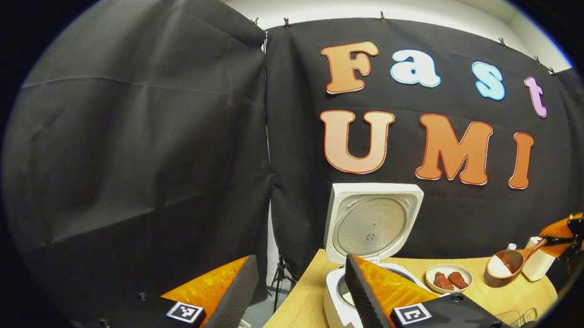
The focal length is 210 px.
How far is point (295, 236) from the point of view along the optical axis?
1.005 metres

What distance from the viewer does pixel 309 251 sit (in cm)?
99.8

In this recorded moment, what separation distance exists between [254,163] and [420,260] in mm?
877

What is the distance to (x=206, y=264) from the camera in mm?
600

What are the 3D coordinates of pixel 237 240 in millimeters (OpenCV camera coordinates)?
(-234, 357, 767)

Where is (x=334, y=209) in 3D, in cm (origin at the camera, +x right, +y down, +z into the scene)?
(8.3, 10.1, 38.3)

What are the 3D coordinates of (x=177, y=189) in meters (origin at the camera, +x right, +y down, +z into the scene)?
(-0.348, 0.082, 0.535)

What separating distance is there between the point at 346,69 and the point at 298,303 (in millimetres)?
1066

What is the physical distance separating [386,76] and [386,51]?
174 mm

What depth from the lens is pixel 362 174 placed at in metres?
0.821

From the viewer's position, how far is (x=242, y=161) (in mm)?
820

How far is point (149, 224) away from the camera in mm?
435

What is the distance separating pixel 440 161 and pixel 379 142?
11.28 inches

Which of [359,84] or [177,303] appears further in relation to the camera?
[359,84]

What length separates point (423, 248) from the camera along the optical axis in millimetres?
698

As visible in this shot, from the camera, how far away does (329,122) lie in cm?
86.7

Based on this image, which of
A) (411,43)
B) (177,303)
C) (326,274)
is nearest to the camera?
(177,303)

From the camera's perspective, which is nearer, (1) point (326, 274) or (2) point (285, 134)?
(1) point (326, 274)

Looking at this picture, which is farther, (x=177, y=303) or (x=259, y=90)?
(x=259, y=90)

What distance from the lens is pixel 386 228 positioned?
41.5 cm

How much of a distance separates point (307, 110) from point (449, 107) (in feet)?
2.201

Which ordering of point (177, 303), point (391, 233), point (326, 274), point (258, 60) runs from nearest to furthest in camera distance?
point (177, 303), point (391, 233), point (326, 274), point (258, 60)

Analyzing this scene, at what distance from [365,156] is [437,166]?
0.325 m
